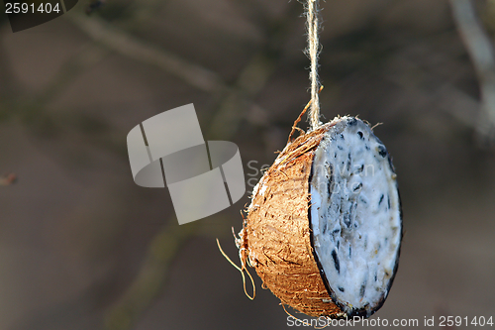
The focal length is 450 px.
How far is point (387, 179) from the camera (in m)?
0.288
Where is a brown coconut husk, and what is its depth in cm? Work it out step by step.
Location: (287, 230)
Endpoints: (285, 147), (293, 307)
Span in pixels = sqrt((293 - 285)^2 + (307 - 147)^2) = 160 px
True span ≈ 8.7 cm
Depth = focal length * true span / span in pixels = 450 * 8.7 / 160 = 24.5 cm
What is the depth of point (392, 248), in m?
0.287
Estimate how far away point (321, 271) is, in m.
0.231
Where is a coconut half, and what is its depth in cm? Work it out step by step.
Location: (327, 222)
Endpoints: (315, 315), (339, 119)
Span in pixels = sqrt((339 - 315)^2 + (315 - 119)^2) = 197 px
True span ≈ 11.0 cm
Depth = focal length * true span / span in pixels = 450 * 11.0 / 197 = 25.1 cm
